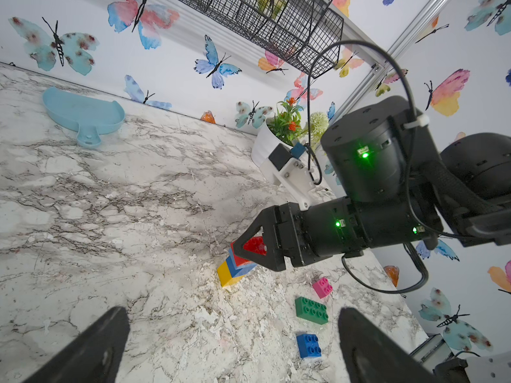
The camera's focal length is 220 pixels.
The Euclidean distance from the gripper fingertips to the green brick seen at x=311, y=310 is 15.6 inches.
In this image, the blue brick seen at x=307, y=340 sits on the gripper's right.
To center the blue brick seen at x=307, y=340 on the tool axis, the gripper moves 5.2 inches right and 11.7 inches down.
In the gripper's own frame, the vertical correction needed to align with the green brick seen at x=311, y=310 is 11.5 inches down.
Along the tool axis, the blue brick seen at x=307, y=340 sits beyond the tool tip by 6.6 inches.
